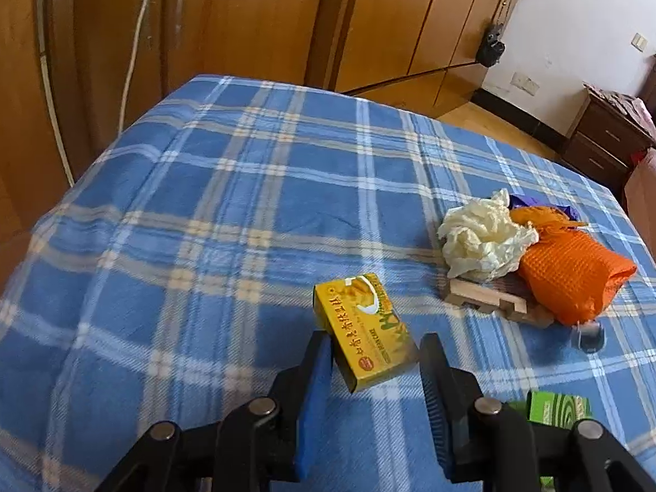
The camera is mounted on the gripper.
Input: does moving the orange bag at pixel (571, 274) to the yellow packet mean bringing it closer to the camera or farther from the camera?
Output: closer
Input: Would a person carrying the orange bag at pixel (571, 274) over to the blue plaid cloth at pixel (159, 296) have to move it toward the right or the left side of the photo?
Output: left
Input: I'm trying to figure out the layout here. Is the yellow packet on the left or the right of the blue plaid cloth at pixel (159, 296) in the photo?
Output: right
